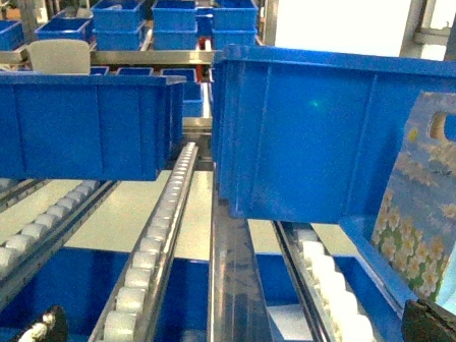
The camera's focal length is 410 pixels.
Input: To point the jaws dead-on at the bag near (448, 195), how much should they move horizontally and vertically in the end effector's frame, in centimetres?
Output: Move 15.8 centimetres to the right and 5.6 centimetres down.
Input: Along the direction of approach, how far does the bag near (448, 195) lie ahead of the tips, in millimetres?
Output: About 176 millimetres.
